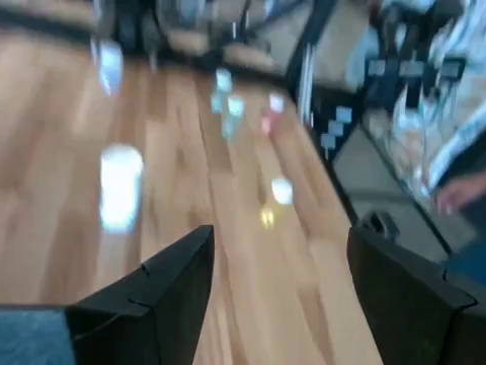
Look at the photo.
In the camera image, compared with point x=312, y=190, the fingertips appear lower.
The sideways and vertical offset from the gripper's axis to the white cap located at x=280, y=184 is 0.020 m right and 0.090 m down.
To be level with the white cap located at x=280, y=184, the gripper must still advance 0.310 m.
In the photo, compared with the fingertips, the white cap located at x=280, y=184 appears higher.
